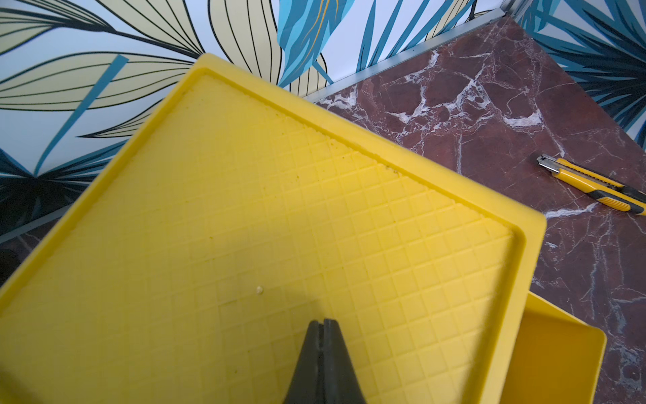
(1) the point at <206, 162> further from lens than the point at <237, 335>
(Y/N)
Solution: Y.
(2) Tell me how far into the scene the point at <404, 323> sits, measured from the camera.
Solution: ~9.3 cm.
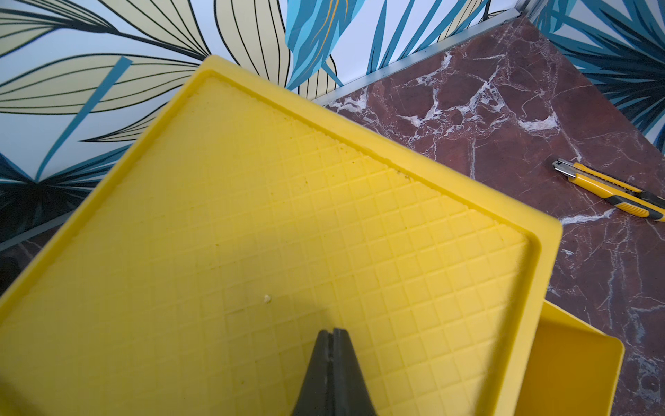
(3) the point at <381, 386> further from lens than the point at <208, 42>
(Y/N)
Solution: N.
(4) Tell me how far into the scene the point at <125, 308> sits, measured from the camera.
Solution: ~10.2 cm.
